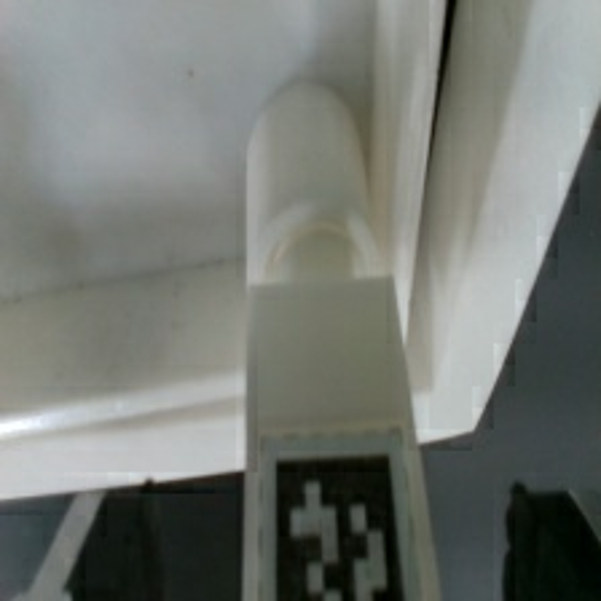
Input: does the spot at (100, 473) sit closer to the lens than the spot at (497, 433) does
True or false?
Output: true
Input: Which is farther out, the spot at (124, 433) or the spot at (570, 444)?
Output: The spot at (570, 444) is further away.
Input: From where the camera stands, is the spot at (567, 352) or the spot at (143, 162) closer?
Output: It looks like the spot at (143, 162) is nearer.
Input: Estimate the distance from the camera to the spot at (22, 138).
Output: Roughly 11 centimeters.
Input: I'm wondering how far the spot at (124, 433) is from the spot at (567, 352).
Output: I'd say 18 centimeters.
